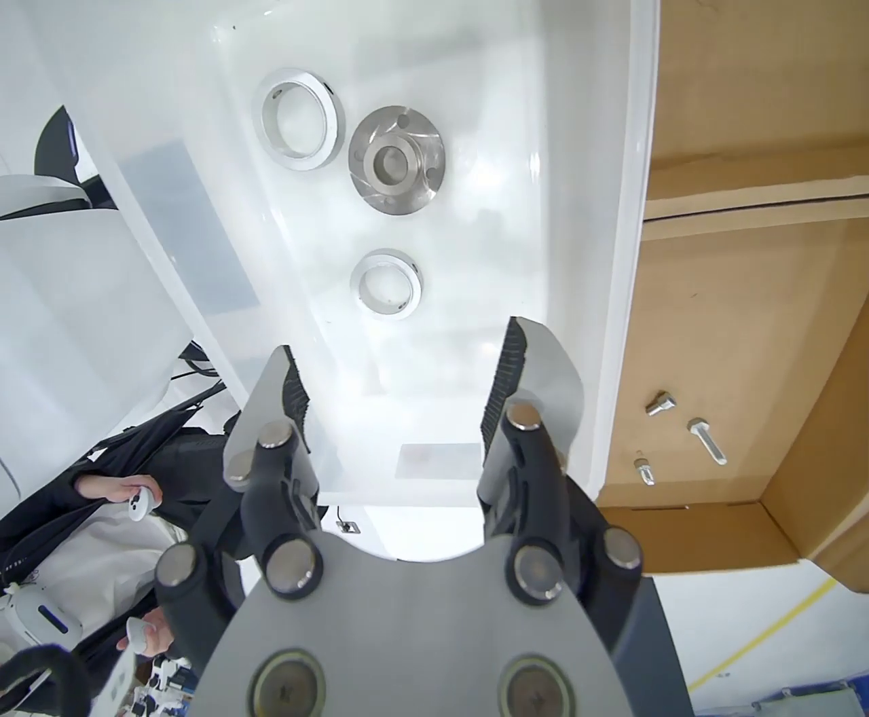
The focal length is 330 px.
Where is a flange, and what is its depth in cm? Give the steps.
Pixel: (422, 153)
Endpoints: (347, 160), (445, 160)
Size in the image = 445 − 347 = 98 px
Real size ≈ 5.5 cm
Depth = focal length × real size / size in the image = 330 × 5.5 / 98 = 18.5 cm
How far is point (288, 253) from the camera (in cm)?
23.3
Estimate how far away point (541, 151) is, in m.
0.173
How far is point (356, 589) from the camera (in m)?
0.055
